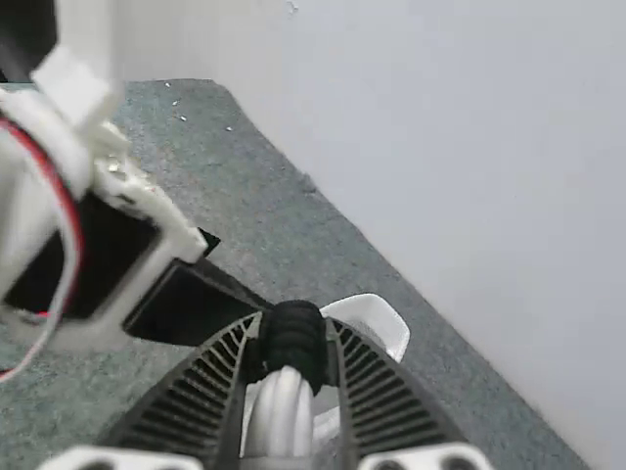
Query: how far is the surface at (200, 69) from the surface at (497, 68) in real life
Result: 505 mm
Query: Verify: the surface at (298, 51) has smaller depth from the camera than the surface at (295, 404).
Result: No
Query: Estimate how far from the lens the surface at (526, 373) is.
Result: 486 mm
